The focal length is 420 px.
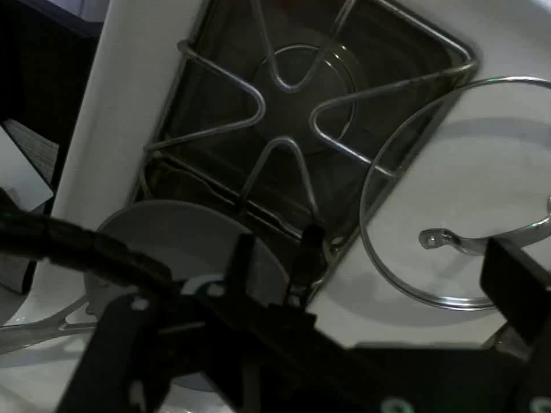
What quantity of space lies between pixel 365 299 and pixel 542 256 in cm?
16.7

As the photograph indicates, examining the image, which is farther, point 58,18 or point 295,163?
point 58,18

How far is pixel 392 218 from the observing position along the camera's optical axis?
1.277 ft

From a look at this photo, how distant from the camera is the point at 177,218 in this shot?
1.136 ft

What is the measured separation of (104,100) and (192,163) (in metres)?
0.100

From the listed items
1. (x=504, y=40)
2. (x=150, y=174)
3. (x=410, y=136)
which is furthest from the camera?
(x=150, y=174)

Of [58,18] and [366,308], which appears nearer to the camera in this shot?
[366,308]

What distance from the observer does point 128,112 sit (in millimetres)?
411

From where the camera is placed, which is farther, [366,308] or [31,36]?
[31,36]

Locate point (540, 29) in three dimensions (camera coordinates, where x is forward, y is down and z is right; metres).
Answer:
(0.302, -0.129, 0.194)

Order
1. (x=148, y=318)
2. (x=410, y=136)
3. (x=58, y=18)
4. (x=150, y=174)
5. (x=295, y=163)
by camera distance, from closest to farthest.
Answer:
(x=148, y=318) → (x=410, y=136) → (x=295, y=163) → (x=150, y=174) → (x=58, y=18)

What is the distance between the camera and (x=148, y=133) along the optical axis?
1.369ft

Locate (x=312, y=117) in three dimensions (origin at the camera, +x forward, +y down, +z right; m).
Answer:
(0.335, -0.071, 0.030)

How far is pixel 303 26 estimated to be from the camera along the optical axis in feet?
1.154

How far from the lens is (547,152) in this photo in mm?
335

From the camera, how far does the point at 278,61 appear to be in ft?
1.183

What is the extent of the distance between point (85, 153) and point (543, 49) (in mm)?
418

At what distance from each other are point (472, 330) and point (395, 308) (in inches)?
3.09

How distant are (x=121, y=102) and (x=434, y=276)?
0.344 meters

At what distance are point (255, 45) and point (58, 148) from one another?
440 millimetres

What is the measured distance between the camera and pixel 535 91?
1.050 feet

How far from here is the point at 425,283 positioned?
1.342ft

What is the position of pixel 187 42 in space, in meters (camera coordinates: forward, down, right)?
(0.363, -0.140, -0.074)
